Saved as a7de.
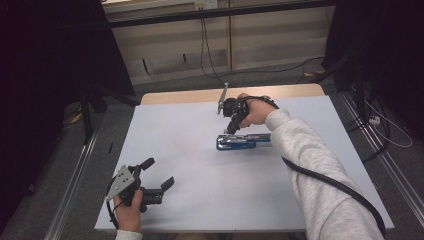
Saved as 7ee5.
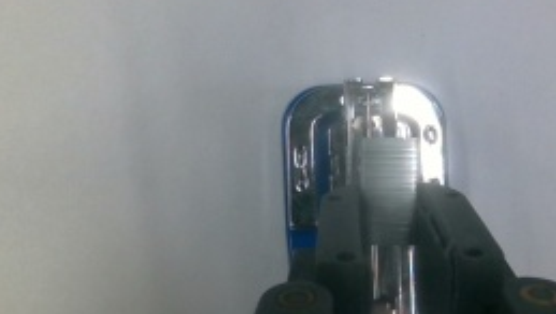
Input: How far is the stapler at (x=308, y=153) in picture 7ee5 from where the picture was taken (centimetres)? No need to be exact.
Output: 15
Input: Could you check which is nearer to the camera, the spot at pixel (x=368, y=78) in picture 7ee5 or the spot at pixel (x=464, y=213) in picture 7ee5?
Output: spot at pixel (x=464, y=213) in picture 7ee5
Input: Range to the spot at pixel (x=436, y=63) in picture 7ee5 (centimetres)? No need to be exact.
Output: 17
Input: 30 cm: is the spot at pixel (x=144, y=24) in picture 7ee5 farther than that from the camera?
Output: no
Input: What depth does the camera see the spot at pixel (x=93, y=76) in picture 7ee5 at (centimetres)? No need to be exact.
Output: 19
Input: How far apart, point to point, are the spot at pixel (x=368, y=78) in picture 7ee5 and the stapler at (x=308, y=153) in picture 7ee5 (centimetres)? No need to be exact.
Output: 4
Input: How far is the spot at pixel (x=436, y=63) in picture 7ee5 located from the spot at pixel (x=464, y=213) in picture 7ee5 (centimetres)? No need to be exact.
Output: 10
